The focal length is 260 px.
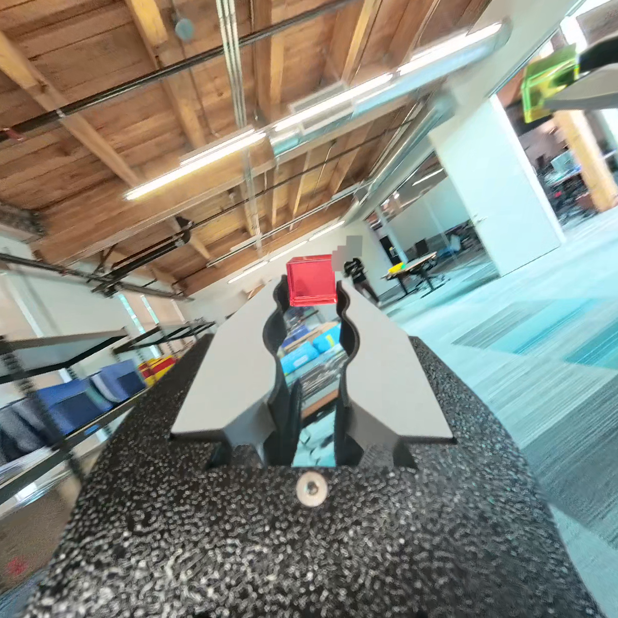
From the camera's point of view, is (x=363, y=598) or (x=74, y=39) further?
(x=74, y=39)

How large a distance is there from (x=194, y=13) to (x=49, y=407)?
2873 millimetres

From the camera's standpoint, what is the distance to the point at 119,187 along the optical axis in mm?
2992

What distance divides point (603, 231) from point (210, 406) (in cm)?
521.5

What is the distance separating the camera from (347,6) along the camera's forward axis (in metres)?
2.424

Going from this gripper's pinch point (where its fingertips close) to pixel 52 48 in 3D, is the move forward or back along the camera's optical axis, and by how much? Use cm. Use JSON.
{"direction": "forward", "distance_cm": 157.0}

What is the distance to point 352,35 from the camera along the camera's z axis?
8.326 ft

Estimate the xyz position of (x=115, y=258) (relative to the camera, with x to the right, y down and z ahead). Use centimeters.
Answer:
(-322.8, -83.4, 432.3)

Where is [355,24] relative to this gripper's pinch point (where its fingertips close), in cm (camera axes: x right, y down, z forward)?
(43.6, -267.0, 229.8)

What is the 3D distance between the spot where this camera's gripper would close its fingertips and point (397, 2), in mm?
4356

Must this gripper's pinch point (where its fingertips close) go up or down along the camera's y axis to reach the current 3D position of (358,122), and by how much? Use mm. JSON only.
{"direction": "up", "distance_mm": 2545}

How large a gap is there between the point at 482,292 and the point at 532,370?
225.1 cm

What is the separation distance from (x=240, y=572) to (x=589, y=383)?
215.5 centimetres

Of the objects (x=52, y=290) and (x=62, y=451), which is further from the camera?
(x=52, y=290)

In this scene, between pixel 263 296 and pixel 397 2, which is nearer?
pixel 263 296

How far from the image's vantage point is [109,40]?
183.9cm

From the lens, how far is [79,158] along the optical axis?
2558 mm

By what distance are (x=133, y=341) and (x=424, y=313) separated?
162.86 inches

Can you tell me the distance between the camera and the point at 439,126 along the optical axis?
372.2cm

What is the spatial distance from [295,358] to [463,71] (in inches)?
188.72

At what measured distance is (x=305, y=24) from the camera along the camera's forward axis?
8.166 ft

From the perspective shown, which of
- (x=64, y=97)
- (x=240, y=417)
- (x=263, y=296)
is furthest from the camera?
(x=64, y=97)

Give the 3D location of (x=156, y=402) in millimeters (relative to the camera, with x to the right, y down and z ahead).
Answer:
(-41, 25, 70)

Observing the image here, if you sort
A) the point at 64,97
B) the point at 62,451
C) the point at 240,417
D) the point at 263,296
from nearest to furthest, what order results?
the point at 240,417
the point at 263,296
the point at 62,451
the point at 64,97

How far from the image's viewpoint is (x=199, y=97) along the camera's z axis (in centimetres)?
261.8

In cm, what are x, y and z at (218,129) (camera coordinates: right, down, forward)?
(-109.7, -218.3, 314.9)

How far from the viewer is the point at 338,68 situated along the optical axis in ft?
9.646
